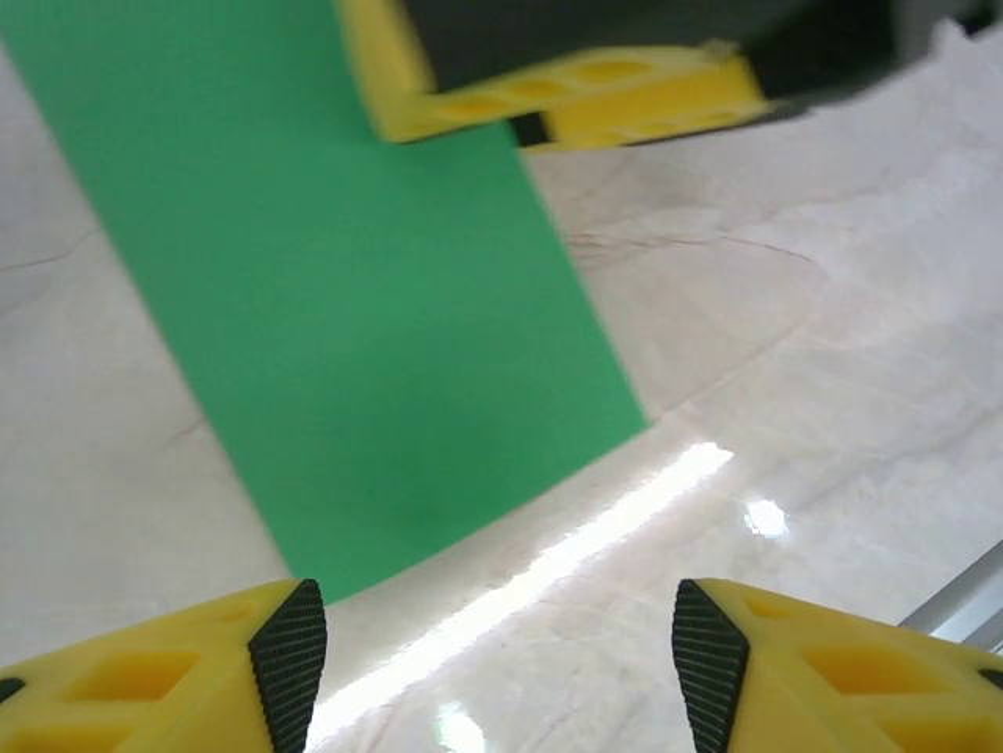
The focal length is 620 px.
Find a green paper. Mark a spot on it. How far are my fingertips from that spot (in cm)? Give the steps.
Where the fingertips would meet: at (497, 611), depth ≈ 9.3 cm
Green paper: at (370, 309), depth ≈ 14.2 cm
Forward = object depth - fingertip depth = 14.2 - 9.3 = 4.9 cm
Right of the fingertips ≈ -2.9 cm
Down from the fingertips ≈ -5.1 cm
Total distance = √(forward² + right² + down²) = √(4.9² + (-2.9)² + (-5.1)²) = 7.6 cm
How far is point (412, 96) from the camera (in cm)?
8.6
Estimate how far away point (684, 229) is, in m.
0.170
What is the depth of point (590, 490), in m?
0.165
